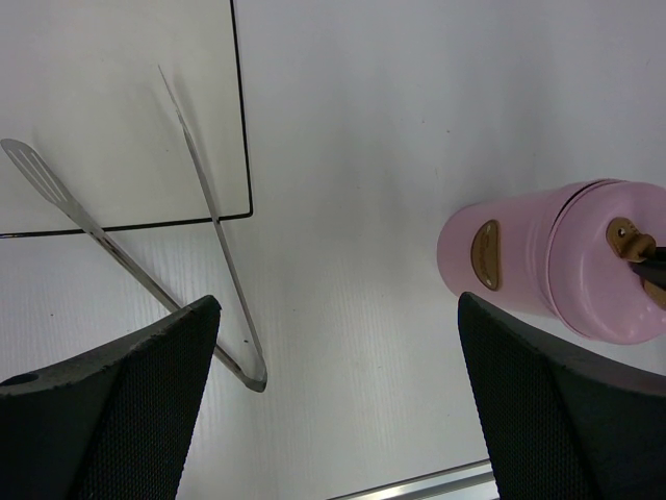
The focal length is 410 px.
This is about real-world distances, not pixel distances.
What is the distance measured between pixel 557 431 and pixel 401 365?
0.331m

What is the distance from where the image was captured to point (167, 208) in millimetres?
348

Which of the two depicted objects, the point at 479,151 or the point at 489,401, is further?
the point at 479,151

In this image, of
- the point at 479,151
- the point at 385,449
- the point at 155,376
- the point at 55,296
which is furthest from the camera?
the point at 479,151

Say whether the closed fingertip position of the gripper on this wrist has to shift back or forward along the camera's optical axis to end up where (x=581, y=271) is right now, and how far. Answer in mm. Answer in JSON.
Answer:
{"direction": "forward", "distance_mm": 107}

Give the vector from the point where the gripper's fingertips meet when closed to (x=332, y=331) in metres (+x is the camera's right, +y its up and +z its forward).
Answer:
(-0.004, -0.057, 0.237)

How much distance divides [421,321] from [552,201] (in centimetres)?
18.0

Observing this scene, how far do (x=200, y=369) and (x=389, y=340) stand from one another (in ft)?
0.952

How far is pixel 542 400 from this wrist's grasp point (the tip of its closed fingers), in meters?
0.078

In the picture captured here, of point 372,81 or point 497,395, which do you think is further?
point 372,81

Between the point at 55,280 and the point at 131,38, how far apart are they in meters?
0.214

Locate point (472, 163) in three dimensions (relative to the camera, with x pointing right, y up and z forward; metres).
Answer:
(0.140, 0.093, 0.425)

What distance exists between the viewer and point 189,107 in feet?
1.162

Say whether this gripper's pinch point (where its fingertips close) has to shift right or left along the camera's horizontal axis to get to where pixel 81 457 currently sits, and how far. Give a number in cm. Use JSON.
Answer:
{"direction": "left", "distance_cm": 4.4}

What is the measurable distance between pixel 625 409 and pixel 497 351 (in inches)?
1.96

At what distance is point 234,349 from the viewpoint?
365 mm

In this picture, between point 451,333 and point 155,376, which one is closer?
point 155,376

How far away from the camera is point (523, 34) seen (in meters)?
0.442

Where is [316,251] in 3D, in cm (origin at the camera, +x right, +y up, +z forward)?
(-2.1, 0.0, 38.4)

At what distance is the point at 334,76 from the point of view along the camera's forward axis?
39.0 centimetres

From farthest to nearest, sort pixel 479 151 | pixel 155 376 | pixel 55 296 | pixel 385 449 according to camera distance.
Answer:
1. pixel 479 151
2. pixel 385 449
3. pixel 55 296
4. pixel 155 376

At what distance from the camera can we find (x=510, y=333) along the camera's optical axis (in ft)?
0.338

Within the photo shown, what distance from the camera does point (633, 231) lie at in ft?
0.809

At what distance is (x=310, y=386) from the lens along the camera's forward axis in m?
0.381

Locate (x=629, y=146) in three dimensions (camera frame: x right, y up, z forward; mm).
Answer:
(343, 124, 475)

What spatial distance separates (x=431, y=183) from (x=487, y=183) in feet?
0.214

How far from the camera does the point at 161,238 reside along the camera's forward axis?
0.351m
